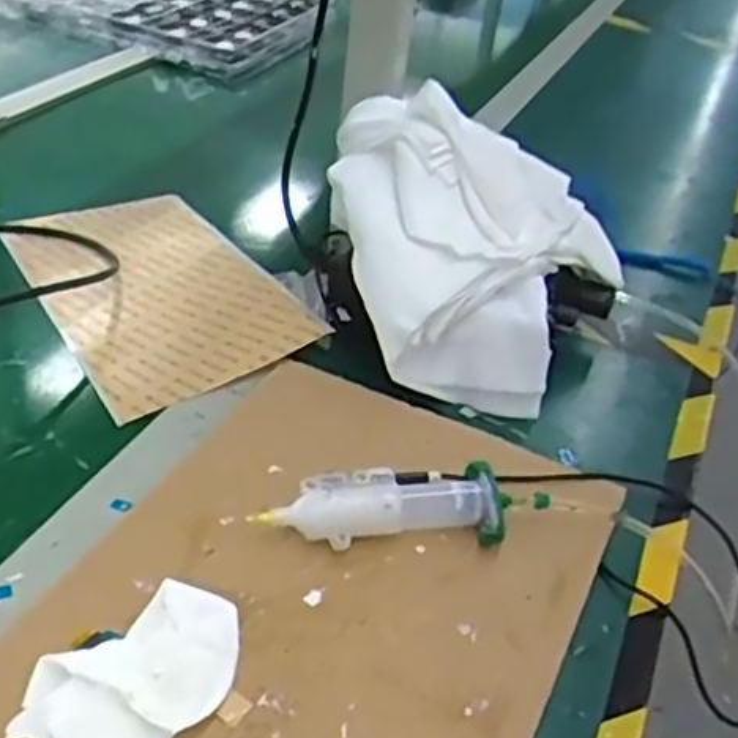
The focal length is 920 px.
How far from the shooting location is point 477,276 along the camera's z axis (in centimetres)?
63.2

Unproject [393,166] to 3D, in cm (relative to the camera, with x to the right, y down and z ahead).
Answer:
(1.8, -14.7, 67.1)

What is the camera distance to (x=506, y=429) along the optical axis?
0.645 meters

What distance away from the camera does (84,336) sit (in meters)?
0.690

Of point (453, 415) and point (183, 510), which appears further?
point (453, 415)

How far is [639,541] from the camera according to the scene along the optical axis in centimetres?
55.0

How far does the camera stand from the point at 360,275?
2.137 feet

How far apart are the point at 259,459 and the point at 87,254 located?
30.3 centimetres

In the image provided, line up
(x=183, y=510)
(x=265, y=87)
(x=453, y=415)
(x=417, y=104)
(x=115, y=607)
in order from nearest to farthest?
(x=115, y=607)
(x=183, y=510)
(x=453, y=415)
(x=417, y=104)
(x=265, y=87)

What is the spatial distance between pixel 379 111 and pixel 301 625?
0.410 m

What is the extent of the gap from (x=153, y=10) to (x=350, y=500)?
37.67 inches

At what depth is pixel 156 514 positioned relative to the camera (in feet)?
1.756

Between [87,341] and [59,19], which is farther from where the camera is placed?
[59,19]

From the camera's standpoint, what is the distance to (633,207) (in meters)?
1.205

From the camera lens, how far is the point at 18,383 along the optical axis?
2.087 ft

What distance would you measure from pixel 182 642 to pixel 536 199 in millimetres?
426

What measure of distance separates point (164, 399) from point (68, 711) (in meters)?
0.255

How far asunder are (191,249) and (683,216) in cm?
60.7

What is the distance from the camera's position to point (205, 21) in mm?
1252

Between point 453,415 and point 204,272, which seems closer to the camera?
point 453,415

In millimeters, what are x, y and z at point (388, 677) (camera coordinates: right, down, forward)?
(10, 153, 457)

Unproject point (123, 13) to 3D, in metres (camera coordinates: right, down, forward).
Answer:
(-0.325, -0.471, 1.229)

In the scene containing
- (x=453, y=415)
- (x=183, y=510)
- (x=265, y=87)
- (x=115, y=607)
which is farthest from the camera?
(x=265, y=87)
